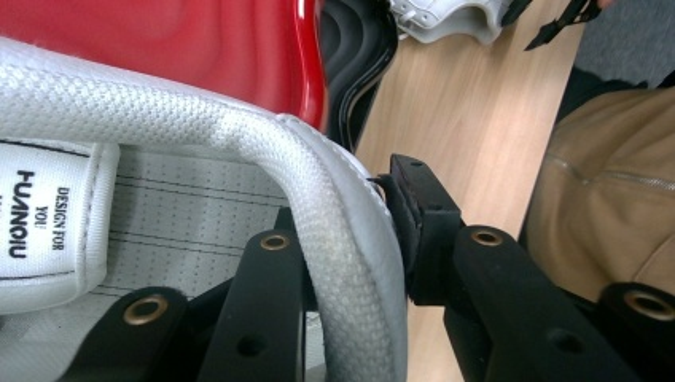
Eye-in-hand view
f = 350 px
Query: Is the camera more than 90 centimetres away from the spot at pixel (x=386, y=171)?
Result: no
